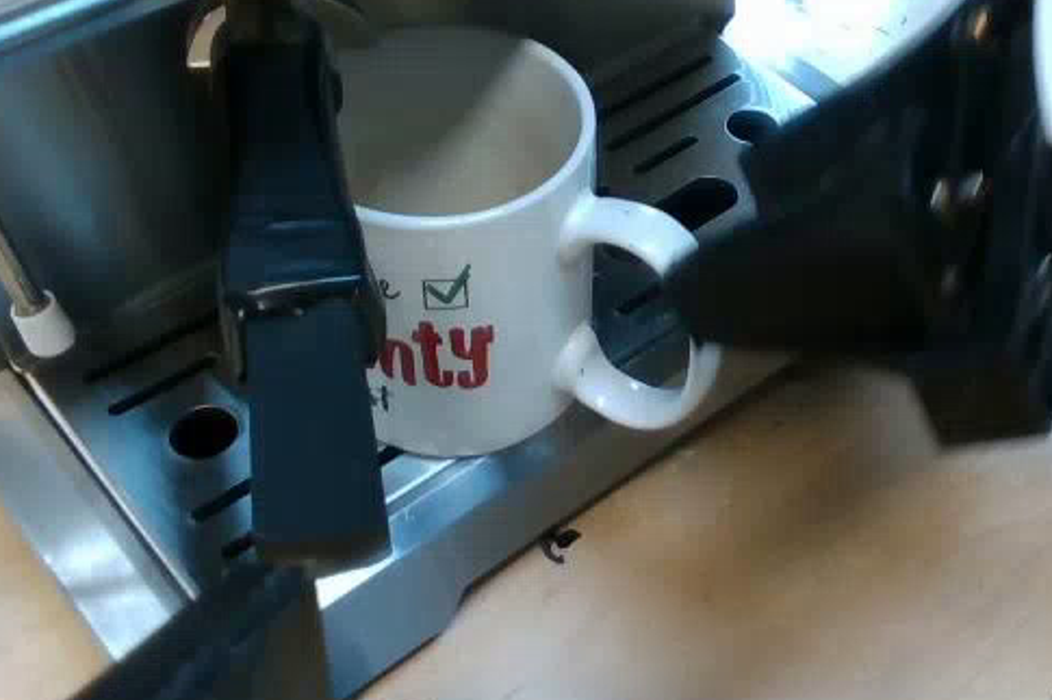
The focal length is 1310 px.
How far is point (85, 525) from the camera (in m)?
0.360
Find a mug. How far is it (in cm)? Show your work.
Pixel: (469, 126)
Endpoints: (507, 35), (549, 421)
Size in pixels = √((549 - 507)² + (421 - 35)²) = 388 px
Physical size ≈ 11.1 cm
Depth = focal length · physical size / size in pixels = 1310 · 11.1 / 388 = 37.5 cm
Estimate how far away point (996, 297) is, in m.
0.214
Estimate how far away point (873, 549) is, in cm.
43.3
